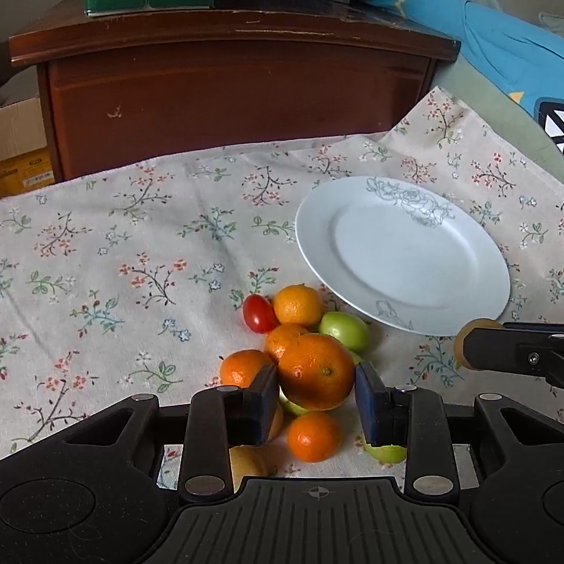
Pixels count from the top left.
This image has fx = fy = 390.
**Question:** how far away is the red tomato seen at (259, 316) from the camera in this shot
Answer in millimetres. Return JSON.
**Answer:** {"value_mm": 254}

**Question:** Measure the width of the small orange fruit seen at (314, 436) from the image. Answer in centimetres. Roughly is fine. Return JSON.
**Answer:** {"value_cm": 3}

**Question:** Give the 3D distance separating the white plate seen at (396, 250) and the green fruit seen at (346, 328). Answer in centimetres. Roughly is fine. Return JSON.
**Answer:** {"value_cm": 12}

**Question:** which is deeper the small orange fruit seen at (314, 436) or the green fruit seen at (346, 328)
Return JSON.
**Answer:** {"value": "green fruit"}

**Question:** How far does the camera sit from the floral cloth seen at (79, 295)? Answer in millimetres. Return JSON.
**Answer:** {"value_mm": 248}

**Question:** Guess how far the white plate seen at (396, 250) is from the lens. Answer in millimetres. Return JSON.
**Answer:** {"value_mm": 343}

